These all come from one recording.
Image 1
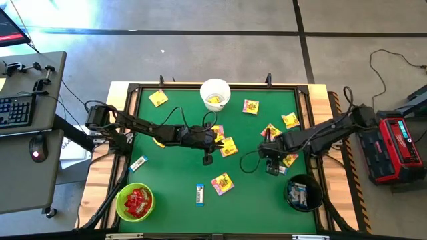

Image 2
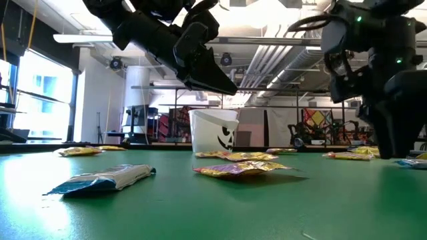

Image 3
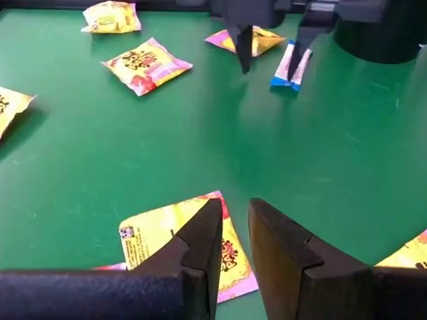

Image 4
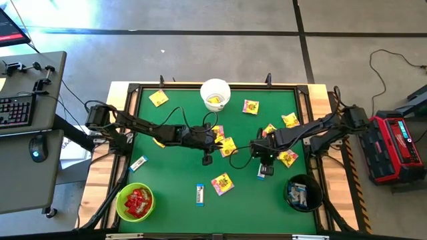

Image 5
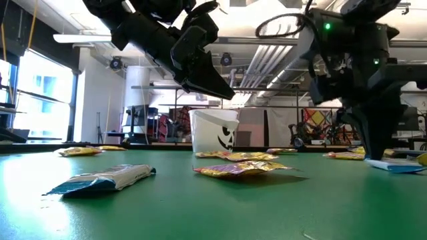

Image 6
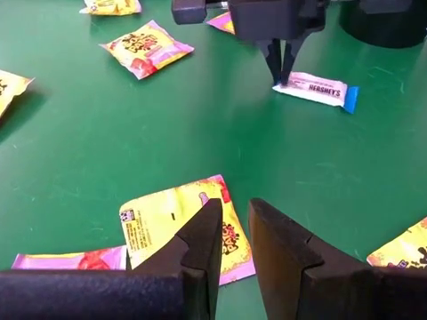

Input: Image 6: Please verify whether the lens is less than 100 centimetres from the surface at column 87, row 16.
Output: yes
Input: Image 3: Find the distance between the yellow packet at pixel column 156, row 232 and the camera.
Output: 21.4 centimetres, roughly.
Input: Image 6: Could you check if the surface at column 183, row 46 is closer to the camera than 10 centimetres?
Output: no
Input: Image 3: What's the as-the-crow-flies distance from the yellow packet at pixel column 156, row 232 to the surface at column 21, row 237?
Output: Straight line: 10.7 centimetres.
